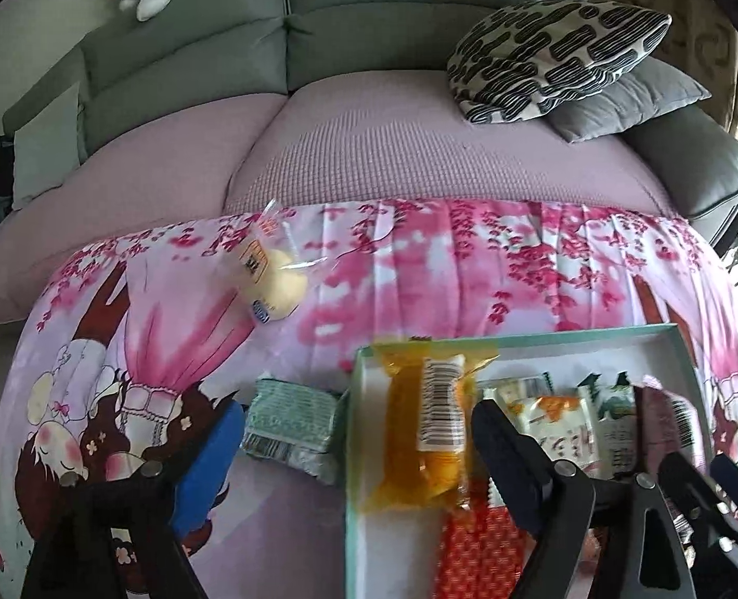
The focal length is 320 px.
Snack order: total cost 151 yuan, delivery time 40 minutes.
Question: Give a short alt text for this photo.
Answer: Robot grippers over packaged snacks in a living room

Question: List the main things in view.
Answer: Sofa, cushions, patterned tablecloth, wrapped snacks, box, grippers

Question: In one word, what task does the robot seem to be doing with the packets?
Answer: Sorting

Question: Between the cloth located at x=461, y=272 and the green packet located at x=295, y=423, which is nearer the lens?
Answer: green packet

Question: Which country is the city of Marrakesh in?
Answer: Marrakesh is in Morocco.

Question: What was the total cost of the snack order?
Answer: 151 yuan

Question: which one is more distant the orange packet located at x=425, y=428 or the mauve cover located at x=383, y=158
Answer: mauve cover

